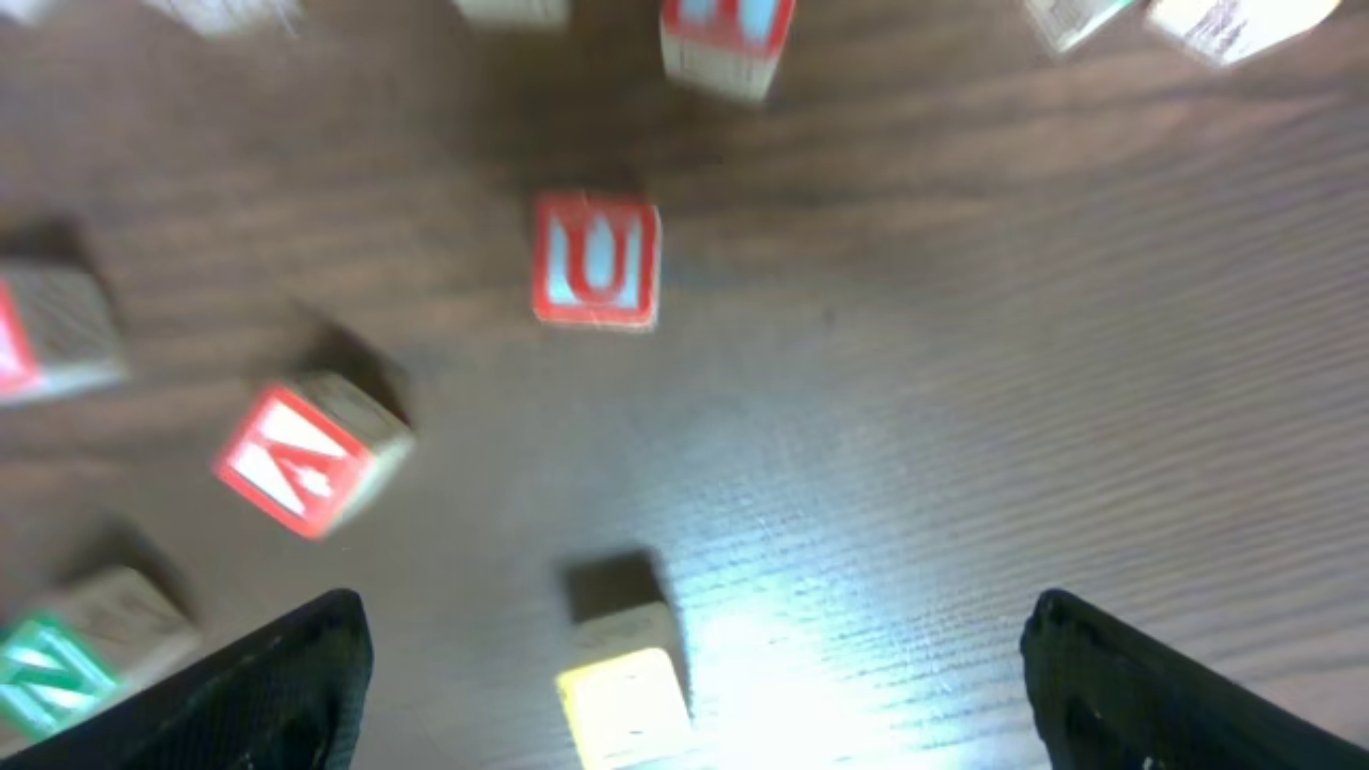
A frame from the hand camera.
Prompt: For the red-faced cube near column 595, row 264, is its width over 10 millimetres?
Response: yes

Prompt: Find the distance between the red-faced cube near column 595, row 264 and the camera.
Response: 17.3 centimetres from the camera.

